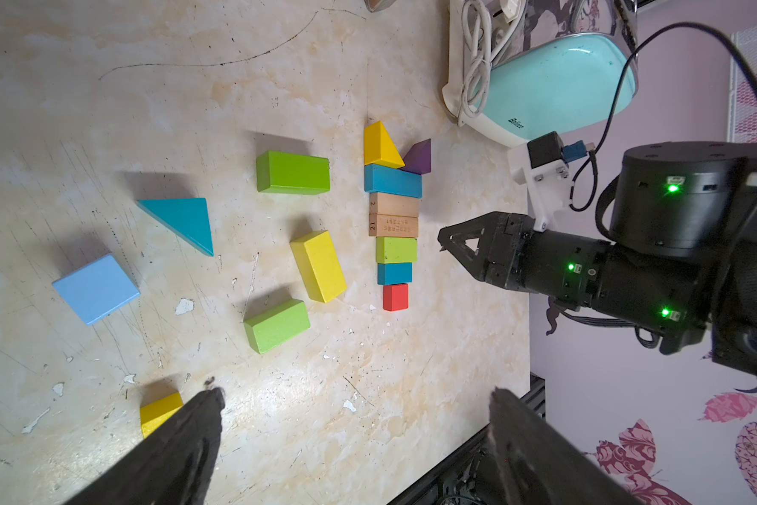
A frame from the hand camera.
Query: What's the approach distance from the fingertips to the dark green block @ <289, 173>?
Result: About 0.186 meters.
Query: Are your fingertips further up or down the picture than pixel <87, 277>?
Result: In the picture, the fingertips appear further down.
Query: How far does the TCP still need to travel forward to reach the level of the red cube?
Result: Roughly 0.221 meters.
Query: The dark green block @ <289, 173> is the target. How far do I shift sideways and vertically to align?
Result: That's 0.053 meters left and 0.028 meters up.
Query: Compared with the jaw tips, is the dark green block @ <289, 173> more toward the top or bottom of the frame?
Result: The dark green block @ <289, 173> is closer to the top edge than the jaw tips.
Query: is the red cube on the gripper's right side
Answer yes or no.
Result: Yes.
